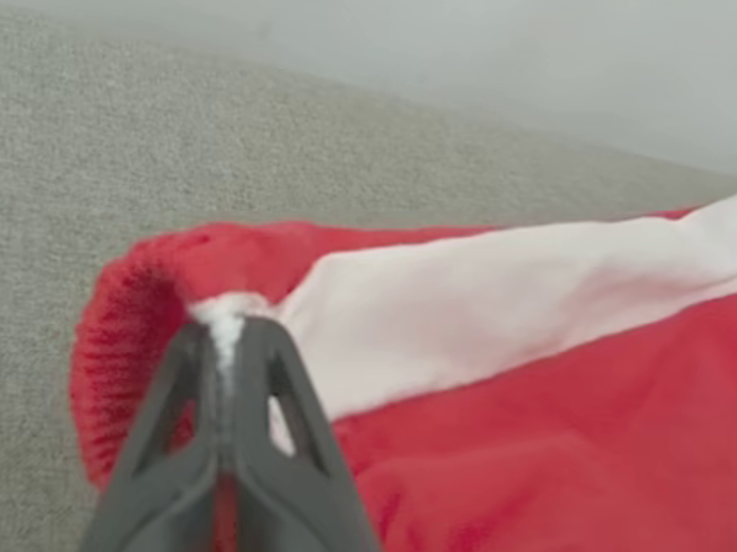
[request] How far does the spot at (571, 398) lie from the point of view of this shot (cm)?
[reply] Approximately 16 centimeters.
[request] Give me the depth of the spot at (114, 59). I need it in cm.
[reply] 27 centimeters.
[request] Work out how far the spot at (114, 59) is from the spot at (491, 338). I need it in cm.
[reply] About 17 centimeters, straight-line.
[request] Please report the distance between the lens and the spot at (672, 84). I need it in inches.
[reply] Roughly 22 inches.
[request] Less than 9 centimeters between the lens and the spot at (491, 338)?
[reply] No
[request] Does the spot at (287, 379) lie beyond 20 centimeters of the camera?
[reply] No
